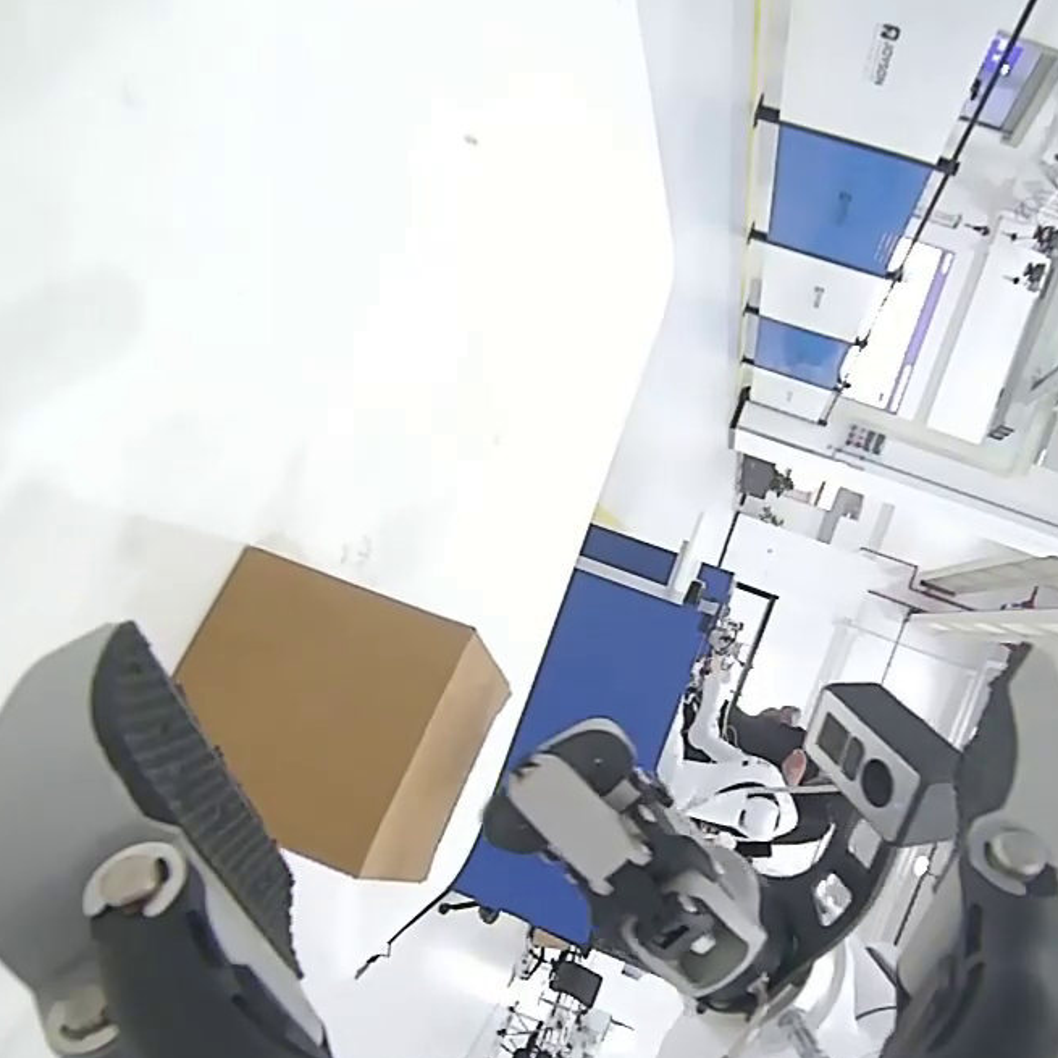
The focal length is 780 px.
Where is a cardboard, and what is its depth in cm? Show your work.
Position in the image: (351, 706)
Edges: (186, 652), (466, 778)
Size in the image = √((466 - 186)² + (778 - 652)²) = 307 px
Physical size ≈ 10.0 cm
Depth = focal length × physical size / size in the image = 780 × 10.0 / 307 = 25.4 cm
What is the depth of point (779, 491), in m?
7.140
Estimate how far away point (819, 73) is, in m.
3.454
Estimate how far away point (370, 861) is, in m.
0.231
